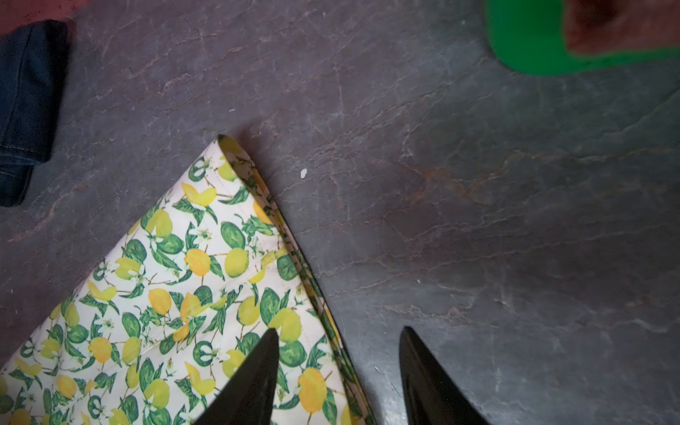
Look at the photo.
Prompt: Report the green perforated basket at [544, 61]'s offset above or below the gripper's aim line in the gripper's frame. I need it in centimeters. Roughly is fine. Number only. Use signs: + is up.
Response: 10

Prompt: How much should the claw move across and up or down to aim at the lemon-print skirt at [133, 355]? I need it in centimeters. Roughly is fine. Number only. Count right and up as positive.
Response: (-18, -12)

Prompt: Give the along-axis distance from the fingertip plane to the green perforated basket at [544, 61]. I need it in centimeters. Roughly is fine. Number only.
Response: 9

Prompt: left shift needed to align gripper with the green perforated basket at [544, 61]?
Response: no

